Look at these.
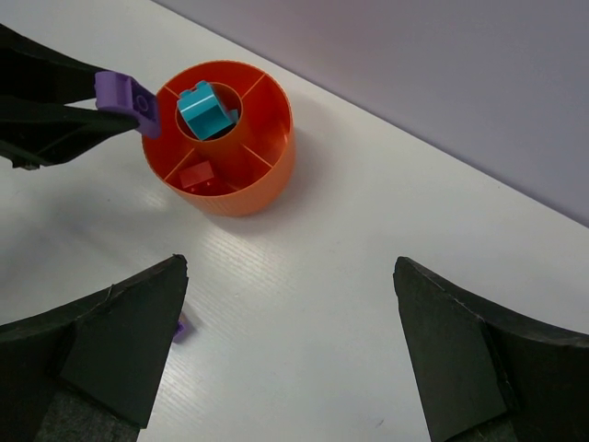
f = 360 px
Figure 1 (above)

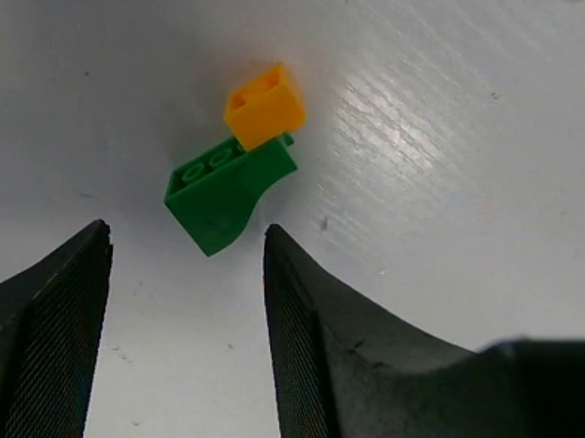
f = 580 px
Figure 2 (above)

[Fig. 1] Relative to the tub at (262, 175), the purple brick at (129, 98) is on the left in the image.
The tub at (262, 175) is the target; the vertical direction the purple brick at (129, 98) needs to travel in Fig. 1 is down.
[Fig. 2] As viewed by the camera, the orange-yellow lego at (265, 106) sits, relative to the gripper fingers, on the right.
